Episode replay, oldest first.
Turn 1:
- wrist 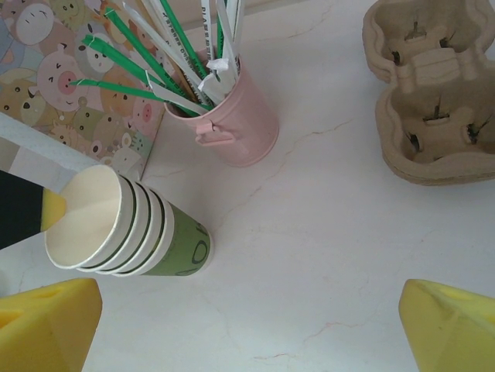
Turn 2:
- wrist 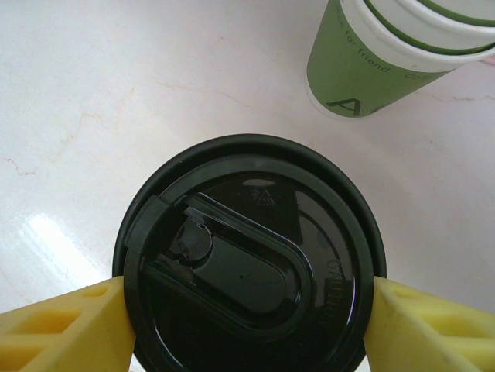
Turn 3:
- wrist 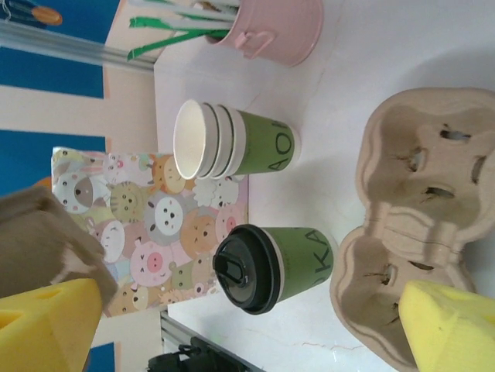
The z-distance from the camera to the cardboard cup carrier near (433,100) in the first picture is 28 cm.
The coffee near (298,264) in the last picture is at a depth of 30 cm.
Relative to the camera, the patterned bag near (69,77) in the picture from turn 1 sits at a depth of 35 cm.
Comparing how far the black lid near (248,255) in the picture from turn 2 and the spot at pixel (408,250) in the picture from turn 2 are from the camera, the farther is the spot at pixel (408,250) in the picture from turn 2.
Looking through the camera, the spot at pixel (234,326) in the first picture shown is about 32 cm away.
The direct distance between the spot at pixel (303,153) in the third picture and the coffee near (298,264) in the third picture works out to 15 cm.
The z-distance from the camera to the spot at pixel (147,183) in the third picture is 39 cm.
